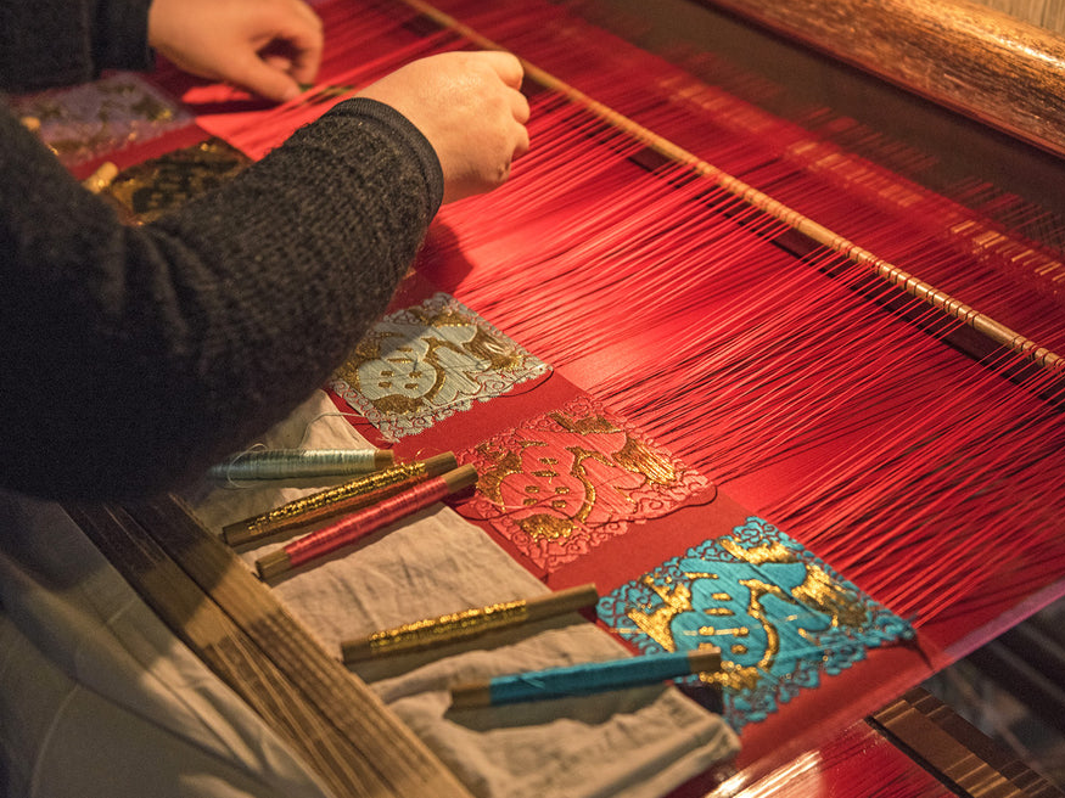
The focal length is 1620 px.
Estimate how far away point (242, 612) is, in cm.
73.2
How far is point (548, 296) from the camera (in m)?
0.939
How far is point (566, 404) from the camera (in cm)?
85.6
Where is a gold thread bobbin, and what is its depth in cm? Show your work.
Pixel: (335, 500)
Endpoints: (223, 538), (455, 461)
Size in pixels = √((455 − 223)² + (538 − 461)²) = 244 px
Actual size ≈ 11.8 cm
Distance from the camera = focal length × actual size ÷ size in pixels = 1620 × 11.8 ÷ 244 = 78.3 cm
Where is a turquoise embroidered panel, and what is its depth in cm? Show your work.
Pixel: (755, 617)
Endpoints: (603, 599), (912, 636)
Size in pixels = √((912 − 603)² + (636 − 599)²) = 311 px
Actual size ≈ 14.2 cm
Distance from the camera = focal length × actual size ÷ size in pixels = 1620 × 14.2 ÷ 311 = 74.0 cm
